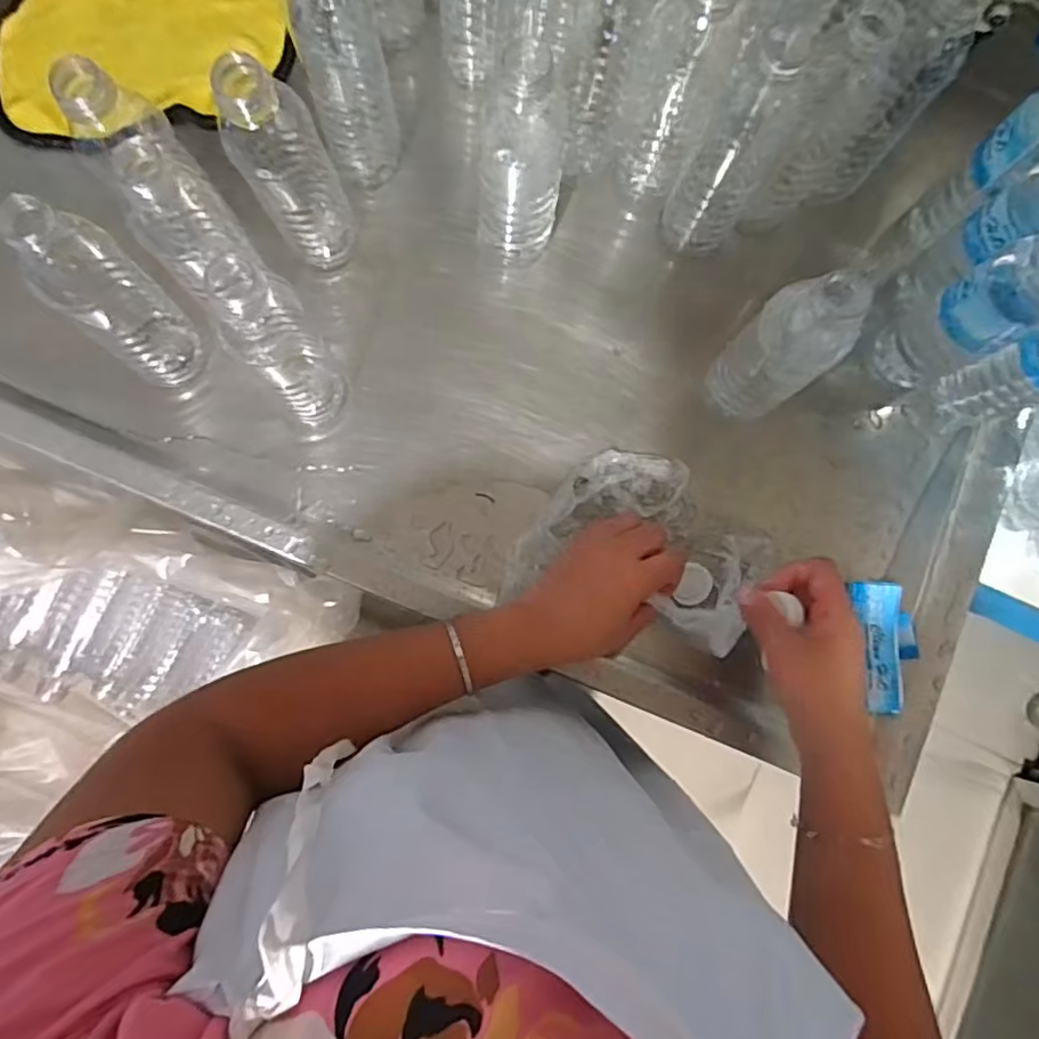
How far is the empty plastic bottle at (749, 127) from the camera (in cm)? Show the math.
Opposite edges: (805, 26), (681, 255)
Physical size ≈ 19.1 cm
Size in pixels = sqrt((805 - 681)^2 + (255 - 26)^2) = 260 px
Focal length ≈ 640 px
Distance from the camera = focal length * physical size / size in pixels = 640 * 19.1 / 260 = 47.0 cm
